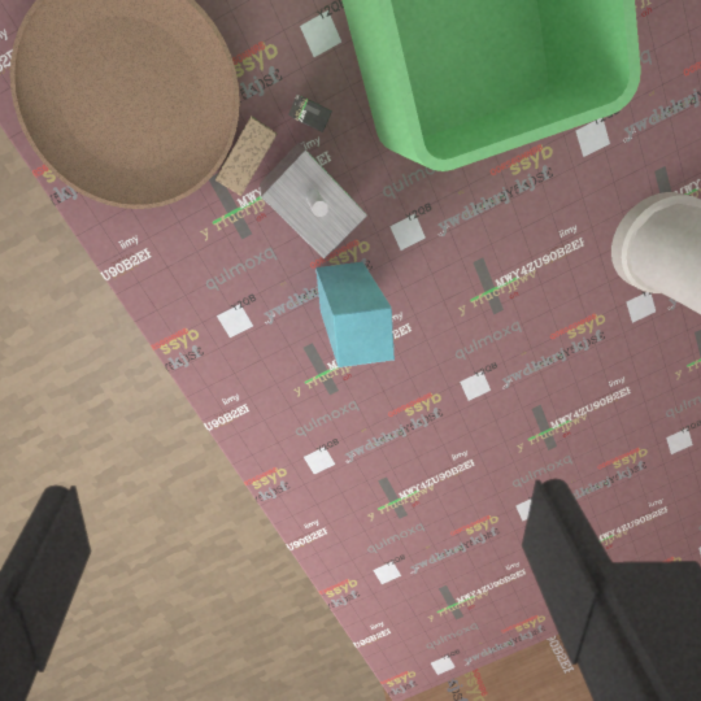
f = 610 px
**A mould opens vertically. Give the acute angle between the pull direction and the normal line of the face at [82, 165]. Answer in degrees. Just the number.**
21

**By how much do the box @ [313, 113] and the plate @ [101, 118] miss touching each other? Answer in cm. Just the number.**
4.0

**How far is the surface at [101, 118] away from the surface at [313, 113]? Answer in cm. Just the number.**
17.1

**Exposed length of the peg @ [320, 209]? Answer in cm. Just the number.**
5.0

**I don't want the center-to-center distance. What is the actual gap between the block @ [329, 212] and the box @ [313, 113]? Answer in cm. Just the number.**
1.6

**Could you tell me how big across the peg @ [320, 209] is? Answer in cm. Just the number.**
1.1

